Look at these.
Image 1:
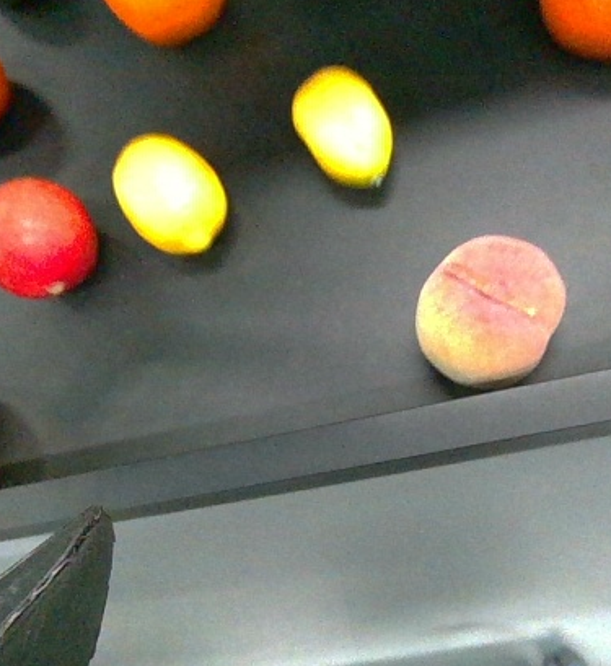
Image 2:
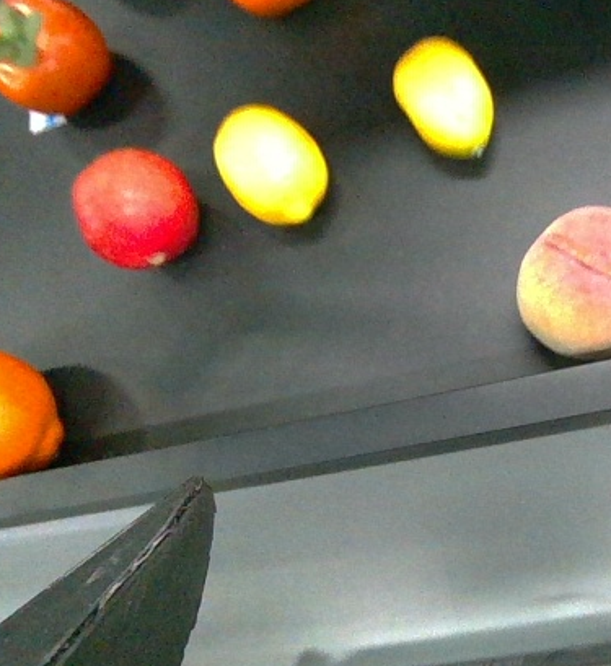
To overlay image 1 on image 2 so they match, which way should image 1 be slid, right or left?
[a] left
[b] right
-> b
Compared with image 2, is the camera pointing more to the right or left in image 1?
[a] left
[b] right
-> b
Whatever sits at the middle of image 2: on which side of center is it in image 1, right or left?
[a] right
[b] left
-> b
